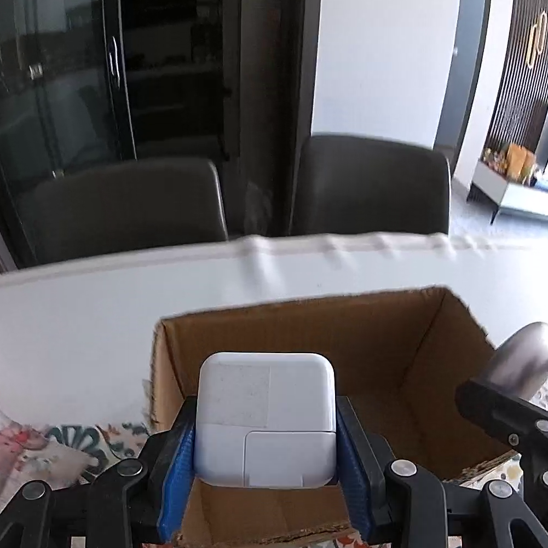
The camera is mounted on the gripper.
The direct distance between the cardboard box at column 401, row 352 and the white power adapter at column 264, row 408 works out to 10 inches.
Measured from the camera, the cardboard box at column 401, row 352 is 12 inches away.
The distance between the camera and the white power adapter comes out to 4 inches.
